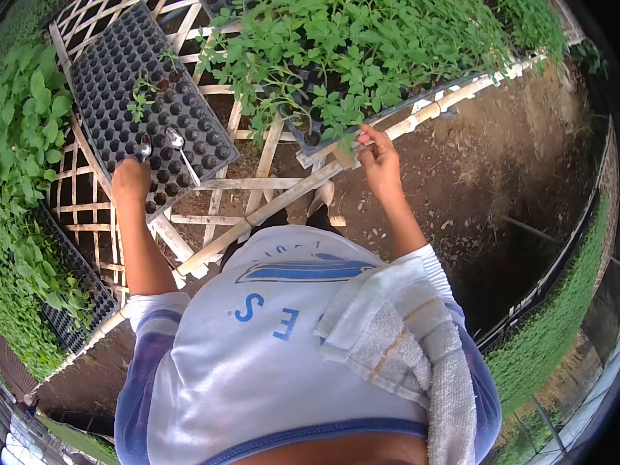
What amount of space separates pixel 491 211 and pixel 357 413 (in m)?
2.33

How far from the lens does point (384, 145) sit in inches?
14.79

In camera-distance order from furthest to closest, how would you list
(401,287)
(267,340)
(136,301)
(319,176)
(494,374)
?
(494,374) → (319,176) → (136,301) → (401,287) → (267,340)

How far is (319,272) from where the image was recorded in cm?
21.7

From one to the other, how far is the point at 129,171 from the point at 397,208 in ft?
1.55

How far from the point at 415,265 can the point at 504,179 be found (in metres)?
2.29

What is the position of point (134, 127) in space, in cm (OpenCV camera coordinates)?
(-41.0, -25.2, 41.0)

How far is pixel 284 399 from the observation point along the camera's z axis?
137 millimetres

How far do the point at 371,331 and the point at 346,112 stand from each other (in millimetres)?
306

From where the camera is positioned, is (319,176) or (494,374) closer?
(319,176)

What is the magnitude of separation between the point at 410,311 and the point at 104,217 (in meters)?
0.80

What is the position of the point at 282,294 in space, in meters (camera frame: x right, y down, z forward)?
(-0.022, 0.050, 0.190)

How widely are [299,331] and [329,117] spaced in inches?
12.72

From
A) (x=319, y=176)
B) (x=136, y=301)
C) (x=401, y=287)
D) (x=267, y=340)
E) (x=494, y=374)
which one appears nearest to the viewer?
(x=267, y=340)

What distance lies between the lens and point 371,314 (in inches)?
6.60

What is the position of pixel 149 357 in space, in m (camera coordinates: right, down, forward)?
(-0.181, 0.147, 0.201)

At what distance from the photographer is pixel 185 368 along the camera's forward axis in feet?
0.47

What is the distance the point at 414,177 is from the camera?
1495 millimetres

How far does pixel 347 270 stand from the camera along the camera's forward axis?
0.22 metres

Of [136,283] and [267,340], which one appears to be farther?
[136,283]

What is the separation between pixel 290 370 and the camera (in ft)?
0.50

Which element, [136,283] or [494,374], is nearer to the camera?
[136,283]

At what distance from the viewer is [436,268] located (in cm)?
38.4
